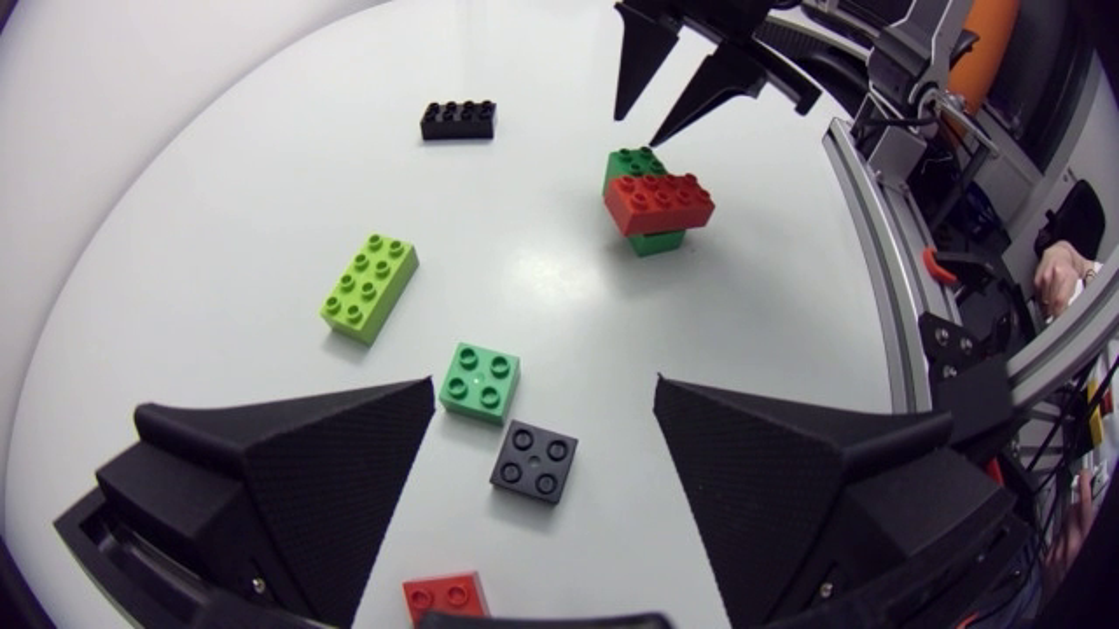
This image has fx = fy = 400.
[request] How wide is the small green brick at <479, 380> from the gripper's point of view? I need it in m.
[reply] 0.033 meters
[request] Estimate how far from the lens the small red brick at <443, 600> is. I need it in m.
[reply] 0.122 meters
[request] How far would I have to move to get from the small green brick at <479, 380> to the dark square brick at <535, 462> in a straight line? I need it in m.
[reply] 0.046 meters
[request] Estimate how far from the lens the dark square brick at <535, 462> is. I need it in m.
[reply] 0.161 meters
